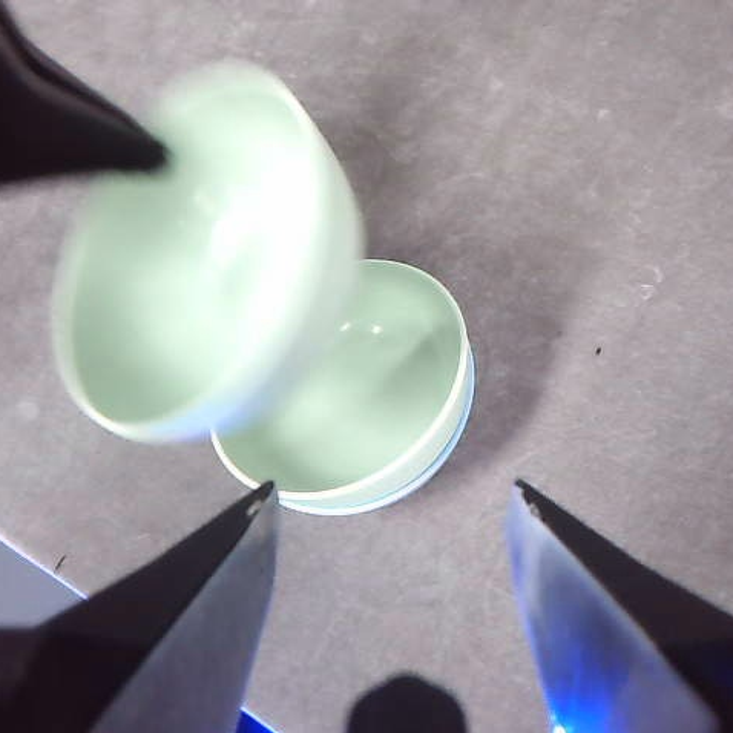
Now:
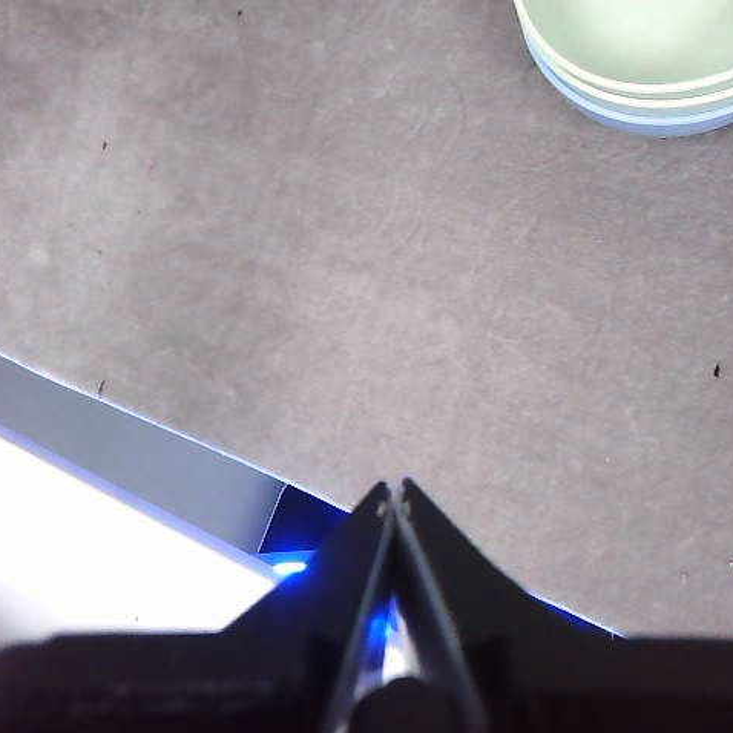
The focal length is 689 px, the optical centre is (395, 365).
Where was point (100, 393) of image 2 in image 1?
[57, 569]
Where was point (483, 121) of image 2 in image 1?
[505, 374]
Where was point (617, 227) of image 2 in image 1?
[624, 501]
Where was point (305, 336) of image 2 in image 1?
[297, 549]
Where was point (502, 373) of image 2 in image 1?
[497, 629]
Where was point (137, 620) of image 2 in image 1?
out of view
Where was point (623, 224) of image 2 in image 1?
[630, 499]
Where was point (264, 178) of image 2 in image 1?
hidden
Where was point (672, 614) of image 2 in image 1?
out of view
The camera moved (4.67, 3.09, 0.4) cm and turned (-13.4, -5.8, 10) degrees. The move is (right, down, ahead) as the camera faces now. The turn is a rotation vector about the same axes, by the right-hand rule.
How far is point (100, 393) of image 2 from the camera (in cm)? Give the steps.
Same point in image 1: (57, 569)
Lens distortion: small
Without the rotation = (57, 569) rotated by (13.4, 5.8, -10) degrees = (176, 443)
Parallax in x = 176 - 100 = 76 px
Pixels from centre = 176 - 395 = -219 px
Depth = (focal length · move right - pixels from centre · move ahead) / parallax = (689 · 4.67 - (-219) · 0.4) / 76 = (3217.63 - (-87.6)) / 76 = 3305.23 / 76 = 43.5 cm
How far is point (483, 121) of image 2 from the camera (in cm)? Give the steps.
Same point in image 1: (505, 374)
Lens distortion: small
Without the rotation = (505, 374) rotated by (13.4, 5.8, -10) degrees = (567, 183)
Parallax in x = 567 - 483 = 84 px
Pixels from centre = 567 - 395 = 172 px
Depth = (focal length · move right - pixels from centre · move ahead) / parallax = (689 · 4.67 - 172 · 0.4) / 84 = (3217.63 - 68.8) / 84 = 3148.83 / 84 = 37.5 cm
